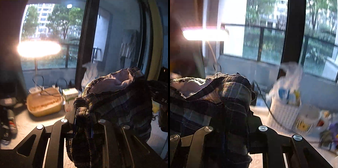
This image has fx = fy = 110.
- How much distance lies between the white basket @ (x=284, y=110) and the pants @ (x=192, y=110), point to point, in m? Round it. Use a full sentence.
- From the white basket @ (x=284, y=110) to the pants @ (x=192, y=110) it is 0.28 meters.
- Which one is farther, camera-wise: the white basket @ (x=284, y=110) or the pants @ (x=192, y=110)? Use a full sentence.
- Between the white basket @ (x=284, y=110) and the pants @ (x=192, y=110), the more distant from the lens is the white basket.
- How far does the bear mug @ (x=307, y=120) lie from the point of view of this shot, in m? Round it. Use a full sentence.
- Relative to the camera, the bear mug @ (x=307, y=120) sits at a depth of 0.34 meters.
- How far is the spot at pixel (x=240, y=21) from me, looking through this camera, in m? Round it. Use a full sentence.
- The spot at pixel (x=240, y=21) sits 1.78 meters from the camera.
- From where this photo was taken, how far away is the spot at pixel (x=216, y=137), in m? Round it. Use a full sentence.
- The depth at the spot at pixel (x=216, y=137) is 0.07 meters.
